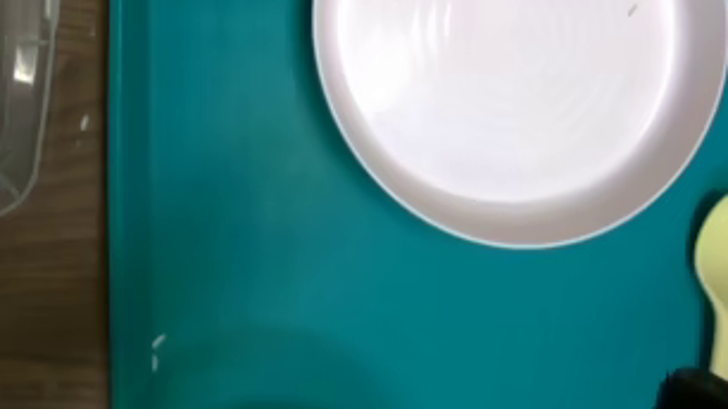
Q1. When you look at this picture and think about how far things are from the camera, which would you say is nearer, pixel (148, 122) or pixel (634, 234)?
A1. pixel (148, 122)

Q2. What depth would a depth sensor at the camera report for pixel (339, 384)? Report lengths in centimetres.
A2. 34.0 centimeters

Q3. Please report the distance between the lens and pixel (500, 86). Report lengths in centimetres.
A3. 34.2 centimeters

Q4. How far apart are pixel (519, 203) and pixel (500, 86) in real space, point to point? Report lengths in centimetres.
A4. 5.2 centimeters

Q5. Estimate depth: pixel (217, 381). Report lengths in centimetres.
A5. 32.6 centimeters

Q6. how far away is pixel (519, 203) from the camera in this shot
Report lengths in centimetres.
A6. 34.7 centimeters

